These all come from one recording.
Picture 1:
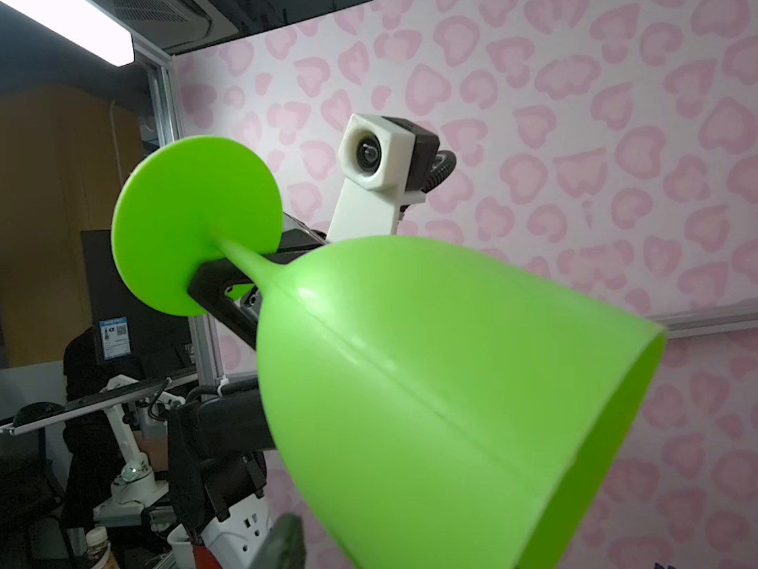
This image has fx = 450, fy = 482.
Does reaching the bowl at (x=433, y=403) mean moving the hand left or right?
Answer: right
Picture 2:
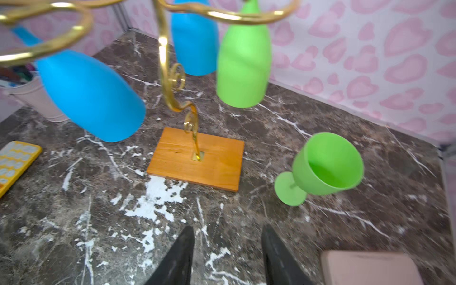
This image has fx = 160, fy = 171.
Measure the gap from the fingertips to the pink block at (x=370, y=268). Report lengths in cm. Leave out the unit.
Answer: 36.1
